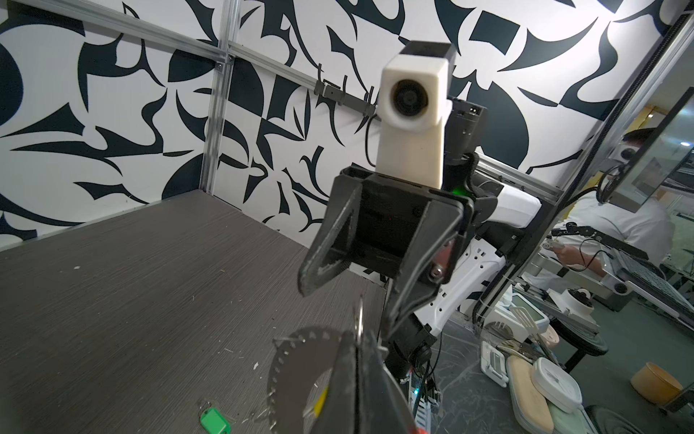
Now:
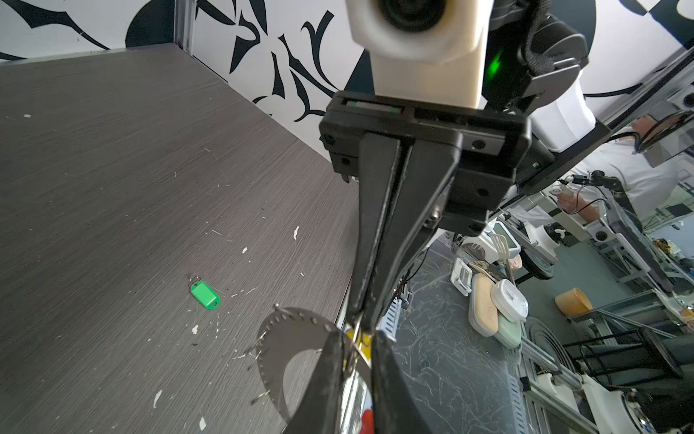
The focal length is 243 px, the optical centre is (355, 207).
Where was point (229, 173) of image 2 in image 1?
[241, 288]
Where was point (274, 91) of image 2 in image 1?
[281, 210]
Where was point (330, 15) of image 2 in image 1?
[321, 148]
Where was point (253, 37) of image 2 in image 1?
[262, 173]
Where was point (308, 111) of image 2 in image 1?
[310, 221]
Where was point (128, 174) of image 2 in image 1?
[152, 305]
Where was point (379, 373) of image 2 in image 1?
on the gripper
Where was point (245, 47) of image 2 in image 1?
[256, 181]
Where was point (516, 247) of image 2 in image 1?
[544, 319]
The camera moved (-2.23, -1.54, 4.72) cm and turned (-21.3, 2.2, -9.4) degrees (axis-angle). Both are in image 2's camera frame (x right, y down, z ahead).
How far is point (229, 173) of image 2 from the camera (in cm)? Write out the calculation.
Match in image 1: (241, 288)
Lens distortion: small
Without the rotation = (241, 288) rotated by (21.3, -2.2, 9.4) degrees = (230, 176)
Parallax in y = 176 - 173 = 3 px, too small to triangulate
Depth by eye: about 52.4 cm
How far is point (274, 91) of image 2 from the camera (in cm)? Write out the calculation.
Match in image 1: (281, 210)
Lens distortion: small, but non-square pixels can throw off triangulation
Depth by eye: about 74.0 cm
